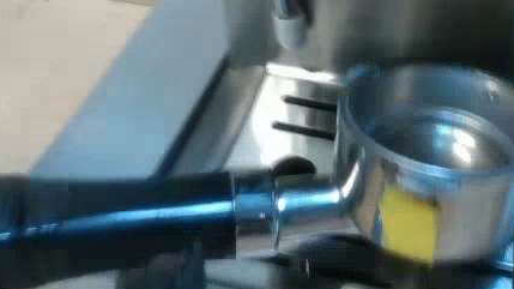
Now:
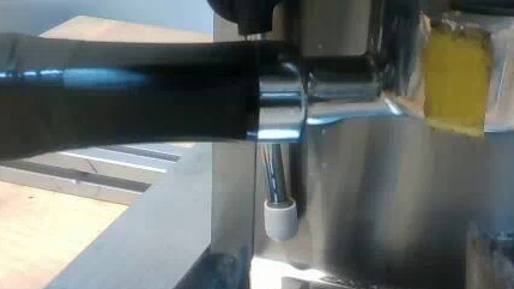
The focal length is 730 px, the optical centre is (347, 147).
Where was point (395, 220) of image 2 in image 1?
[398, 24]
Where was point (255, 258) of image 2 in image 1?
[269, 64]
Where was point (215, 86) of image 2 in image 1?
moved
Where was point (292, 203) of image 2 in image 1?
[300, 13]
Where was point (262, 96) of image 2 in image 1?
moved
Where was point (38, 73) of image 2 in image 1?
moved
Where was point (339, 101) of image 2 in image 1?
moved
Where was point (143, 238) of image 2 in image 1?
[165, 46]
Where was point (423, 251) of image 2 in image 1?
[425, 51]
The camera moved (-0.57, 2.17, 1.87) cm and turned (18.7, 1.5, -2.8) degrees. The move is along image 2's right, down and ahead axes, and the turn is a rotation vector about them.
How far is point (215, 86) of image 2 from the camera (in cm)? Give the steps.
Same point in image 1: it moved, so can't triangulate
Depth ≈ 18.7 cm
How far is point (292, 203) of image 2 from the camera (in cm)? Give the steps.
Same point in image 1: (300, 13)
Lens distortion: small
With the camera's turn undone = (300, 13) rotated by (-18.7, -1.5, 2.8) degrees = (282, 251)
Shift in y = 251 - 203 = 48 px
Pixels from centre = 251 - 147 = 104 px
Depth = (focal length × move down - pixels from centre × move ahead) / shift = (730 × 2.17 - 104 × 1.87) / 48 = (1584.1 - 194.48) / 48 = 1389.62 / 48 = 29.0 cm
